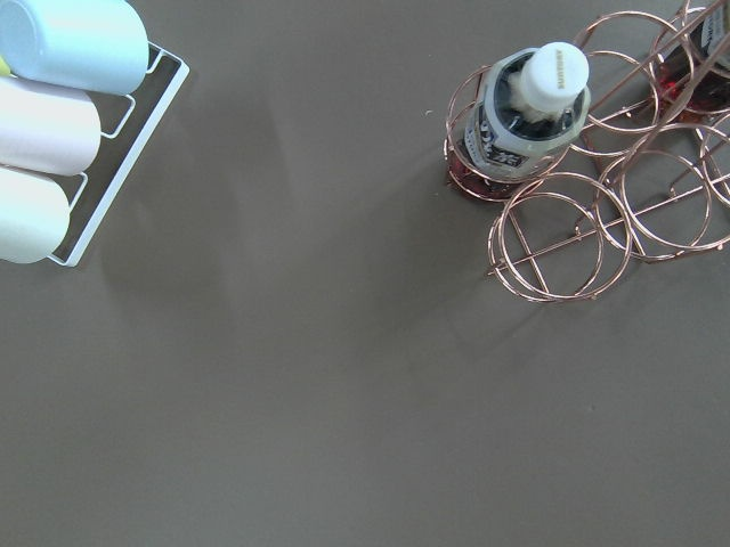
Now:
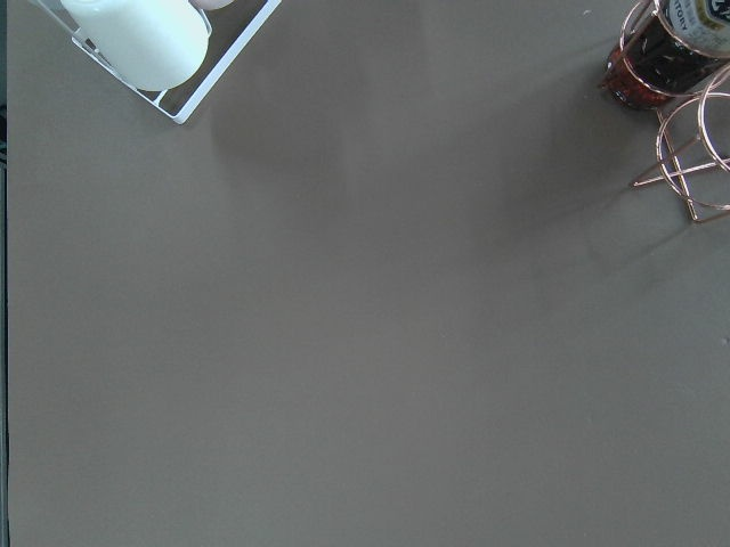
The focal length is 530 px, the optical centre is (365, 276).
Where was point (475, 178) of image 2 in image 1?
[345, 284]
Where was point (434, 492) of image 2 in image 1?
out of view
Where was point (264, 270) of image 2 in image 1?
[165, 395]
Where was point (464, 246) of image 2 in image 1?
[343, 350]
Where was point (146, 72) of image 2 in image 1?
[13, 254]
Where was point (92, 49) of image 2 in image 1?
out of view
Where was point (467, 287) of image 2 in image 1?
[349, 388]
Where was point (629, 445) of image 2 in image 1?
[512, 518]
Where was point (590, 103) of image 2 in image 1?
[441, 199]
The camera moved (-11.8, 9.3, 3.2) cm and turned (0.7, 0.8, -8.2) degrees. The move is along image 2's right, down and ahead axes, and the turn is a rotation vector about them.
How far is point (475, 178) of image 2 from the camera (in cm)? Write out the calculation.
Match in image 1: (345, 284)
Lens distortion: small
With the camera's turn undone = (345, 284) rotated by (-0.7, -0.8, 8.2) degrees = (336, 287)
Shift in x = 336 − 475 = -139 px
Pixels from centre = 336 − 365 = -29 px
Depth = (focal length × move right − pixels from centre × move ahead) ÷ shift = (530 × (-11.8) − (-29) × 3.2) ÷ (-139) = (-6254 − (-92.8)) ÷ (-139) = -6161.2 ÷ (-139) = 44.3 cm
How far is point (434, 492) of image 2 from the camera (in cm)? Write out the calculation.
Match in image 1: out of view, so can't triangulate
Estimated depth ≈ 41.9 cm
